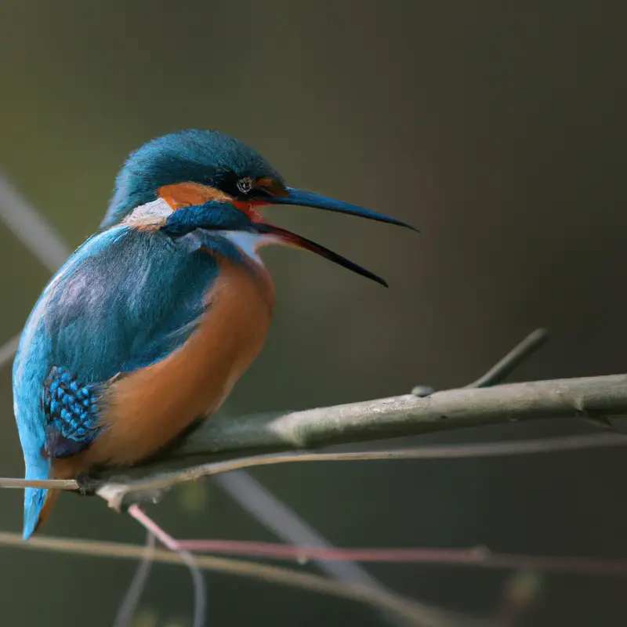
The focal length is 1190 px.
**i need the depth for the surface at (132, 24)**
approximately 0.364 m

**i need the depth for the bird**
approximately 0.304 m

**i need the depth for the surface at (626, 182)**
approximately 0.325 m

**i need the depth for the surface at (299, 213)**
approximately 0.336 m

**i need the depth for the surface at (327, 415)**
approximately 0.270 m

